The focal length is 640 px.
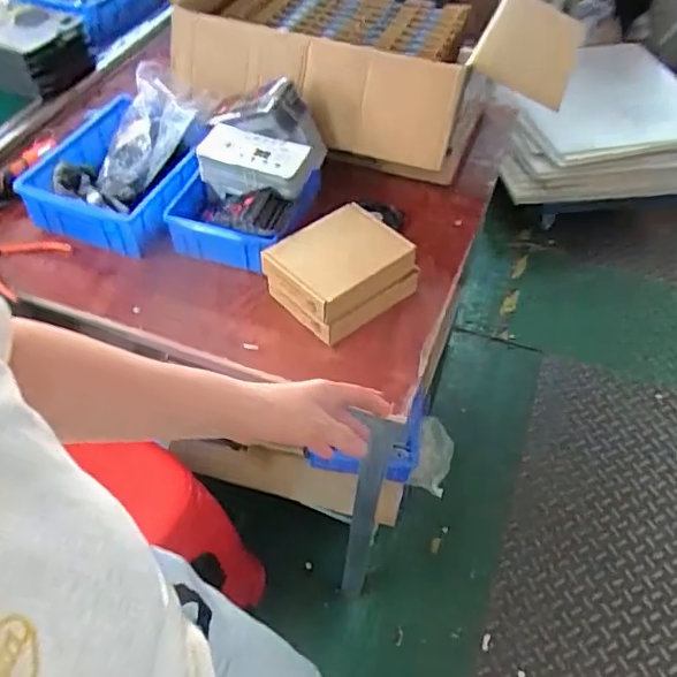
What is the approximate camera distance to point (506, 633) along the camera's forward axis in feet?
4.230

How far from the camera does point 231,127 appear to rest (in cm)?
95.3

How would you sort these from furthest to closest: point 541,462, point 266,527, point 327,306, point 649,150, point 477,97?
1. point 649,150
2. point 541,462
3. point 266,527
4. point 477,97
5. point 327,306

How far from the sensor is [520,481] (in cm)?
152.9

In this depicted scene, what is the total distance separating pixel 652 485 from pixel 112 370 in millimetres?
1341

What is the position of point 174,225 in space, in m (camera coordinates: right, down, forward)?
(-0.233, -0.161, 0.915)

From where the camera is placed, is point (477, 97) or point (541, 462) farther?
point (541, 462)

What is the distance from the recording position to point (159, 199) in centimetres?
96.5

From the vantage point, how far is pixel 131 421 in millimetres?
484

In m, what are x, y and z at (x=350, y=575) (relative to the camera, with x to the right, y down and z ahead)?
(0.024, 0.477, 1.297)

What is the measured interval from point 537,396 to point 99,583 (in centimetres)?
152.8

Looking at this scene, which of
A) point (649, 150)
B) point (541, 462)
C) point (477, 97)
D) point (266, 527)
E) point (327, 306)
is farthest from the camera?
point (649, 150)

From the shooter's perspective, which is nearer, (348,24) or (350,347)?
(350,347)

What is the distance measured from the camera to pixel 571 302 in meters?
2.048

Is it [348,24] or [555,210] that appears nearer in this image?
[348,24]

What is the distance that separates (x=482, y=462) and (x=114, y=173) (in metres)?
1.061

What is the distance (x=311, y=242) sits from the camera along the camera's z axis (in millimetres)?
890

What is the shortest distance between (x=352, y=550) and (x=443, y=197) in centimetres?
68.8

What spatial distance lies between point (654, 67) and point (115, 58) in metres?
1.502

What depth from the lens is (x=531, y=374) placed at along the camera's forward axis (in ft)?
5.585

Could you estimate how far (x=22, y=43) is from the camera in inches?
45.87

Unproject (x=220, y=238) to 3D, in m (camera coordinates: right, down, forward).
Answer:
(-0.167, -0.141, 0.914)

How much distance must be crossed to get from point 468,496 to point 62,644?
1.342 m
